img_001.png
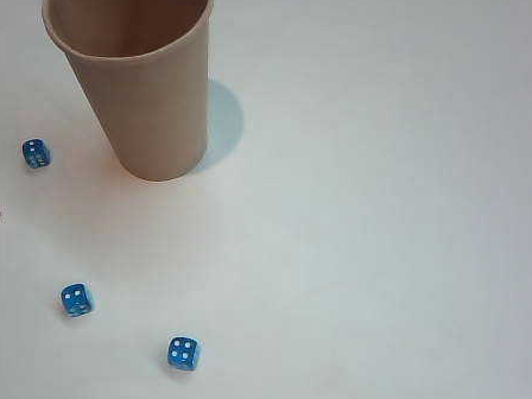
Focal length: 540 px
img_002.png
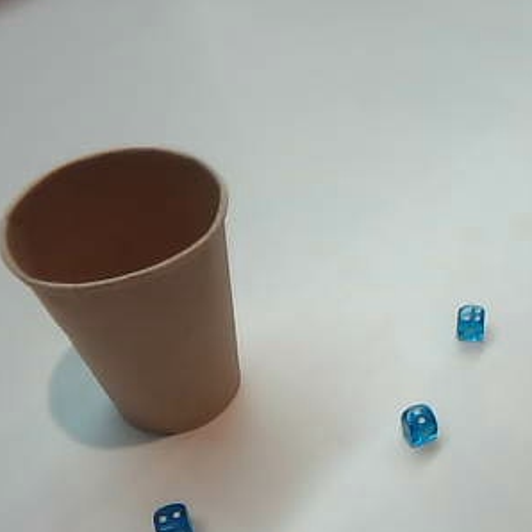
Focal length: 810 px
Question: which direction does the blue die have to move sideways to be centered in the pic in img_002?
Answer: right

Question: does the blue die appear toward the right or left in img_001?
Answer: left

